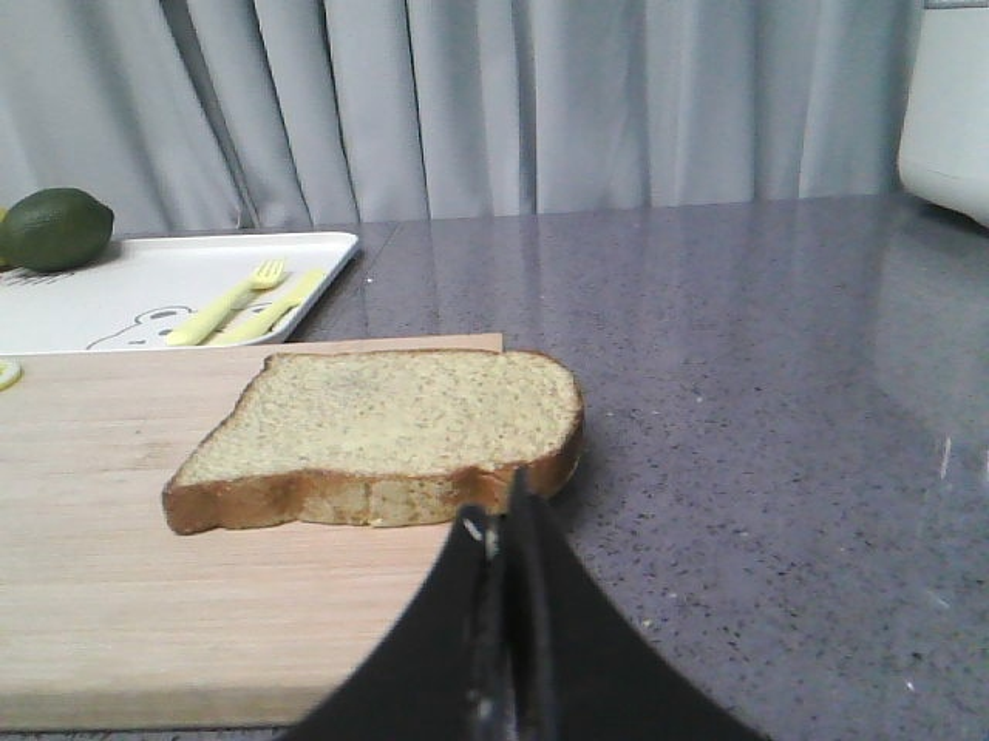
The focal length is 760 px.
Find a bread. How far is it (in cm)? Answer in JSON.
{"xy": [390, 439], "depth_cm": 27.7}
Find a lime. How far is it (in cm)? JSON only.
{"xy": [56, 230], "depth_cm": 61.5}
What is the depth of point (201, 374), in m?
0.39
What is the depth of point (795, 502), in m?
0.28
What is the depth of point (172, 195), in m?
0.78
